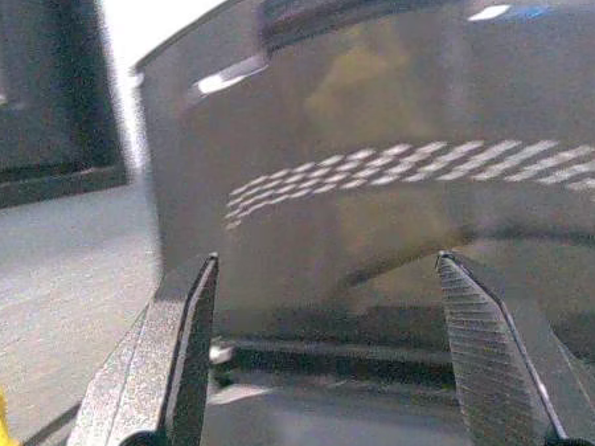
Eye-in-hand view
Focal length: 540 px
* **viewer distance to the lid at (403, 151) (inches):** 14.1
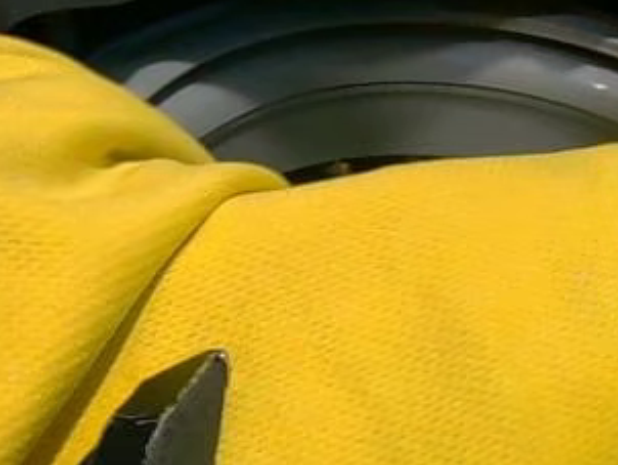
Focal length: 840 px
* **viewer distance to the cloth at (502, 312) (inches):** 4.8
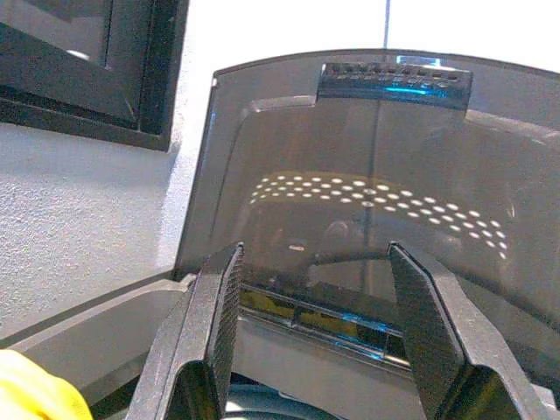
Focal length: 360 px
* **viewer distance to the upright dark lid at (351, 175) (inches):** 15.5
